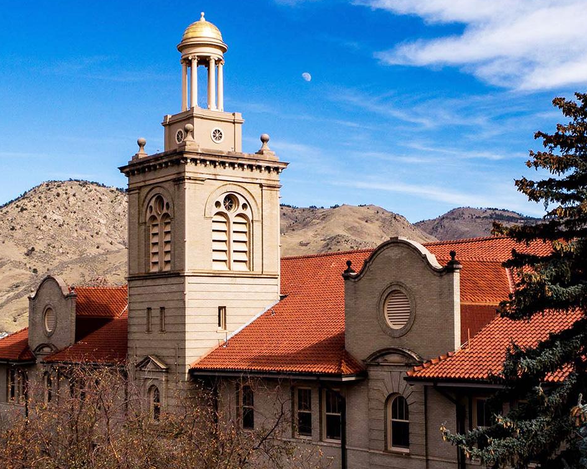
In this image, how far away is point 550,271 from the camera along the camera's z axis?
63.9ft

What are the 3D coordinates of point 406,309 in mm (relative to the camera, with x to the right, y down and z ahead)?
(3392, 2243, 29369)

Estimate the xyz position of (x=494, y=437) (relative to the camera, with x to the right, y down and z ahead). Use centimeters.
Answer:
(414, 417, 2011)

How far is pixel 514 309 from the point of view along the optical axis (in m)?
20.8

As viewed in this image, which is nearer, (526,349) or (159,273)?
(526,349)

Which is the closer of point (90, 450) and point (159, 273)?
point (90, 450)

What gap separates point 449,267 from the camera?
1098 inches

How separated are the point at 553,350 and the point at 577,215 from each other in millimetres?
2793

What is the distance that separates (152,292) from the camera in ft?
123

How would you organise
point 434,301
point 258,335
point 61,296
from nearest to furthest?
point 434,301 → point 258,335 → point 61,296

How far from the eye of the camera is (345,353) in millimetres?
31117

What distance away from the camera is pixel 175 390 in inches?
1405

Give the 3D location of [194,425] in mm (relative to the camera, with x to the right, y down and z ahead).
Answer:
(-2832, 5502, 28058)

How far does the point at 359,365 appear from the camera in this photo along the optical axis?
99.9 ft

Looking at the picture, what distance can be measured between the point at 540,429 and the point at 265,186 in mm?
20540

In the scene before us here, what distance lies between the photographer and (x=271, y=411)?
33.4m

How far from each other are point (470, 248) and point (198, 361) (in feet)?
35.1

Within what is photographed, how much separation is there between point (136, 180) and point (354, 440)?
14323 mm

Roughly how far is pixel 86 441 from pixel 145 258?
41.8 ft

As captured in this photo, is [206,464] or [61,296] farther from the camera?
[61,296]

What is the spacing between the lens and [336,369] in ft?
99.3

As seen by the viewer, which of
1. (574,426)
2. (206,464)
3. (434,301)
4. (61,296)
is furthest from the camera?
(61,296)

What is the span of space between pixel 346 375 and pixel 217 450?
6.02 meters
